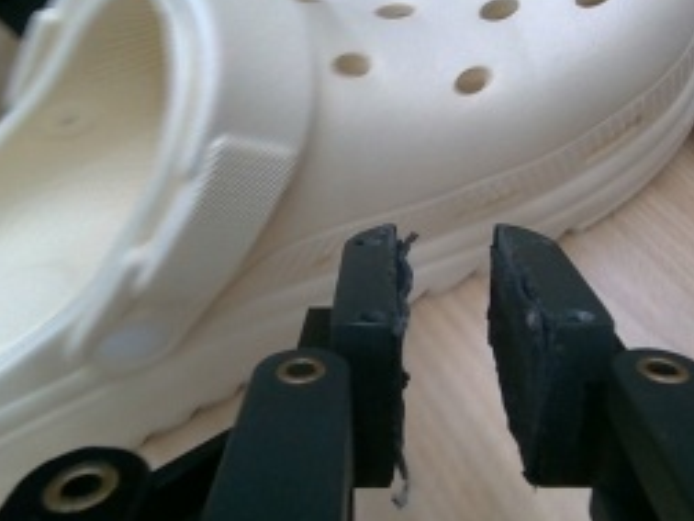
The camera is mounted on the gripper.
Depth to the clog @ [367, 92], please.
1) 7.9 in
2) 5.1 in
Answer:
2
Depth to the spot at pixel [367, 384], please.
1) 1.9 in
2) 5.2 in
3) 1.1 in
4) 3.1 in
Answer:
4
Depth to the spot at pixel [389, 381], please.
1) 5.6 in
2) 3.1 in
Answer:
2
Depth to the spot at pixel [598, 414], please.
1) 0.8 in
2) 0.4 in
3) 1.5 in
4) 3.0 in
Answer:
4
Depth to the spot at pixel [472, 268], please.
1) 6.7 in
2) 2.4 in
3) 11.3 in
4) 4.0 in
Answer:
1
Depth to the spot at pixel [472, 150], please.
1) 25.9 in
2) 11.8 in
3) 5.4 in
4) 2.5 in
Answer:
3
